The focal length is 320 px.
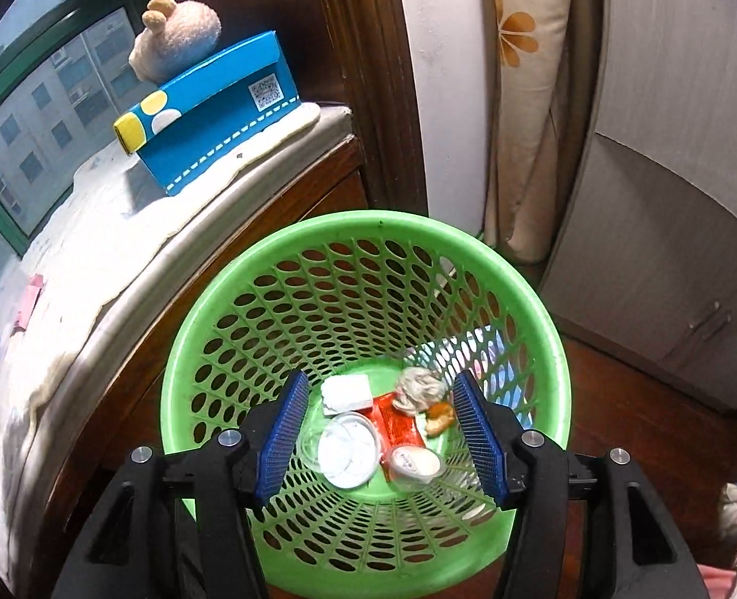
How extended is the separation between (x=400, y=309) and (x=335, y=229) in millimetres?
118

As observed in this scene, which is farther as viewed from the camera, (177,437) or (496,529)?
(177,437)

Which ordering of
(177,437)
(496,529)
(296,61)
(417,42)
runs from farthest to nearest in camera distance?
(417,42), (296,61), (177,437), (496,529)

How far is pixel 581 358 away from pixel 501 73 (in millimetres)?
628

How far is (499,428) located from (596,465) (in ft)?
0.106

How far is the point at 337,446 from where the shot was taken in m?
0.354

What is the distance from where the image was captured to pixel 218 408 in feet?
0.757

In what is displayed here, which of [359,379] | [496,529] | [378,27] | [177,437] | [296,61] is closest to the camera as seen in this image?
[496,529]

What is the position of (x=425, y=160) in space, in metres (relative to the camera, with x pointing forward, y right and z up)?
(0.411, 0.079, 0.196)

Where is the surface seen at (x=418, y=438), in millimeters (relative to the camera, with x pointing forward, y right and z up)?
(356, 60, -170)

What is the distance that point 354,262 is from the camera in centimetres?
27.4

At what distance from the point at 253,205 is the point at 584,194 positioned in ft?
1.458

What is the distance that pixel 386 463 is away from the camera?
0.336 metres

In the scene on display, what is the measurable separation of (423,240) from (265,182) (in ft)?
0.442

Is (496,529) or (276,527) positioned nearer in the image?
(496,529)

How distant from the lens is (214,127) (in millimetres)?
212

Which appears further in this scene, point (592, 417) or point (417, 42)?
point (592, 417)

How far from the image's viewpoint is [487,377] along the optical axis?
0.258 metres

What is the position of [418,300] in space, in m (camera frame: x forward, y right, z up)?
(0.302, 0.048, 0.000)

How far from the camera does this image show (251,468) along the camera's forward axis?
0.215 feet

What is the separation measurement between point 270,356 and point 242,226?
0.428 feet

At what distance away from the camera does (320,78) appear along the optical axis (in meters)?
0.241

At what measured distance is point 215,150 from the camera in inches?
8.86
